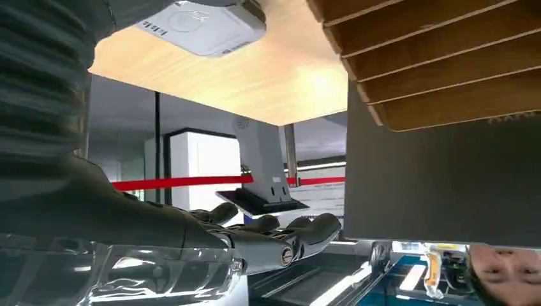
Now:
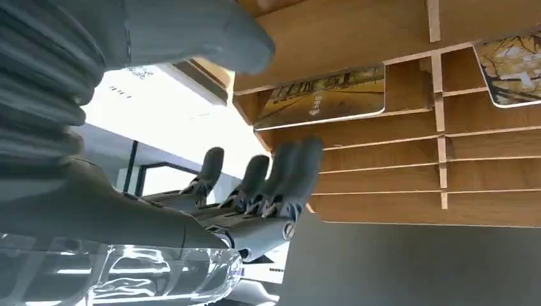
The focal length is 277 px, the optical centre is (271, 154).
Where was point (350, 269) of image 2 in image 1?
[417, 185]
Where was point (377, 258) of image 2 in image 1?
[446, 169]
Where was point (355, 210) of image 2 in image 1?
[432, 112]
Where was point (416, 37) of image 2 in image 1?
out of view
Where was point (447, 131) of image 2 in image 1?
out of view
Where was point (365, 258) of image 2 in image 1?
[432, 171]
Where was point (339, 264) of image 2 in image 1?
[404, 181]
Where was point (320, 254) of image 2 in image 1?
[381, 174]
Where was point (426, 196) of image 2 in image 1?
[522, 79]
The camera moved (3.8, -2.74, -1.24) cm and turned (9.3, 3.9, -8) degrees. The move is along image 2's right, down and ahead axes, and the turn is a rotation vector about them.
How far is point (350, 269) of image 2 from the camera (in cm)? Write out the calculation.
In image 1: (417, 185)
Lens distortion: small
Corrected for the turn = (417, 185) rotated by (-9.3, -3.9, 8) degrees = (390, 249)
Disparity in x = 390 - 350 = 40 px
Pixels from centre = 390 - 271 = 119 px
Depth = (focal length × move right - pixels from centre × move ahead) / disparity = (277 × 3.8 - 119 × (-1.24)) / 40 = (1052.6 - (-147.56)) / 40 = 1200.16 / 40 = 30.0 cm
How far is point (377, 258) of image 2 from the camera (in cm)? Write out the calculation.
In image 1: (446, 169)
Lens distortion: small
Corrected for the turn = (446, 169) rotated by (-9.3, -3.9, 8) degrees = (418, 236)
Disparity in x = 418 - 377 = 41 px
Pixels from centre = 418 - 271 = 147 px
Depth = (focal length × move right - pixels from centre × move ahead) / disparity = (277 × 3.8 - 147 × (-1.24)) / 41 = (1052.6 - (-182.28)) / 41 = 1234.88 / 41 = 30.1 cm
